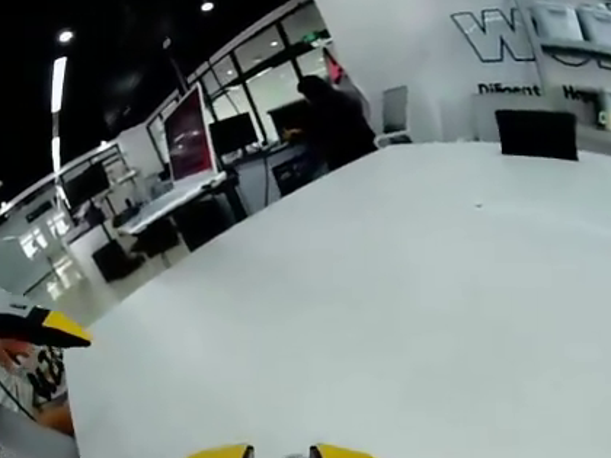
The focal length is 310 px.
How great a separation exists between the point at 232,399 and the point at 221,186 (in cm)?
66.6

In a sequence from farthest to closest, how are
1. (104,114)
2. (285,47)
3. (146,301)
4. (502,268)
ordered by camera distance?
(104,114) > (285,47) > (146,301) > (502,268)

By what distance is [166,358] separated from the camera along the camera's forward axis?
0.968 ft

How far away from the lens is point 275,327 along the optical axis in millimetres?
295

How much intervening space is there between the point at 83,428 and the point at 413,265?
41.2cm

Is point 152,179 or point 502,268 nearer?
point 502,268

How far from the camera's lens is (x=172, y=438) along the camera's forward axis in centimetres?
18.7

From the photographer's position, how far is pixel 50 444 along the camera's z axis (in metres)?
0.173

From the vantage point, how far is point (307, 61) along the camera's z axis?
3.316 meters

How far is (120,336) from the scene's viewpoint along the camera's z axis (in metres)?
0.374

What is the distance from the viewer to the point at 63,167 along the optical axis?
391.3 centimetres

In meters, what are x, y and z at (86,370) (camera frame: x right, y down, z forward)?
(-0.304, 0.180, 0.313)

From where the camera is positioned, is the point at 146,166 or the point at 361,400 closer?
the point at 361,400

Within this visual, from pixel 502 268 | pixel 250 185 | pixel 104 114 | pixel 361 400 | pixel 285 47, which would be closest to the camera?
pixel 361 400

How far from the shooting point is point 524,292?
23.3 cm

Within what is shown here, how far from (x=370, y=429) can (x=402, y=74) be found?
2574 mm

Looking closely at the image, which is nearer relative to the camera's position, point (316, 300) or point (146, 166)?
point (316, 300)

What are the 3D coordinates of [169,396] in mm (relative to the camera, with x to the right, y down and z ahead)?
(-128, 153, 237)

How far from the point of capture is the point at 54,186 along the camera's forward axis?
3.754 meters

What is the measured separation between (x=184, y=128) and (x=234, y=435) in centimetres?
77.5

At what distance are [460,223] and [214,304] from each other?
1.162ft

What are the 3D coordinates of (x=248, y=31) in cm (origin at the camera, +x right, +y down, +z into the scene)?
(-63.2, -251.7, 322.0)

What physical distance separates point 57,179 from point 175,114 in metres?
4.703
